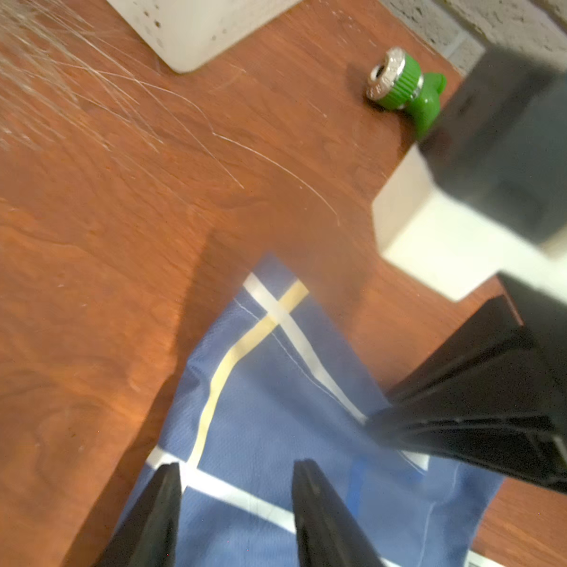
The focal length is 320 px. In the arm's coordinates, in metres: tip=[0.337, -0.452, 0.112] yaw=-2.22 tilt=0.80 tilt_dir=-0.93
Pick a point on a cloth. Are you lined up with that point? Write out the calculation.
Cloth: at (276, 398)
Going straight down, the gripper lands at: (197, 430)
Error right in the image ≈ 0.049 m
Error up in the image ≈ 0.015 m
Image right, in the arm's axes = (cos(yaw), sin(yaw)) = (cos(-2.22), sin(-2.22)) = (-0.605, -0.797)
Image up, in the arm's axes = (-sin(yaw), cos(yaw)) = (0.797, -0.605)
Move = error right × image right + error up × image up = 0.049 × (-0.605, -0.797) + 0.015 × (0.797, -0.605) = (-0.018, -0.048) m
Target = tip + move = (0.337, -0.452) + (-0.018, -0.048) = (0.319, -0.500) m
Length of the move = √((-0.018)² + (-0.048)²) = 0.051 m
Lined up (within 0.02 m)? 0.051 ≥ 0.02, so no
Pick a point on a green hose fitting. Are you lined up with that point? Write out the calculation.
Green hose fitting: at (402, 89)
Going straight down, the gripper lands at: (197, 430)
Error right in the image ≈ 0.162 m
Error up in the image ≈ 0.247 m
Image right, in the arm's axes = (cos(yaw), sin(yaw)) = (cos(-2.22), sin(-2.22)) = (-0.605, -0.797)
Image up, in the arm's axes = (-sin(yaw), cos(yaw)) = (0.797, -0.605)
Move = error right × image right + error up × image up = 0.162 × (-0.605, -0.797) + 0.247 × (0.797, -0.605) = (0.099, -0.279) m
Target = tip + move = (0.337, -0.452) + (0.099, -0.279) = (0.436, -0.731) m
Length of the move = √(0.099² + (-0.279)²) = 0.296 m
Lined up (within 0.02 m)? 0.296 ≥ 0.02, so no
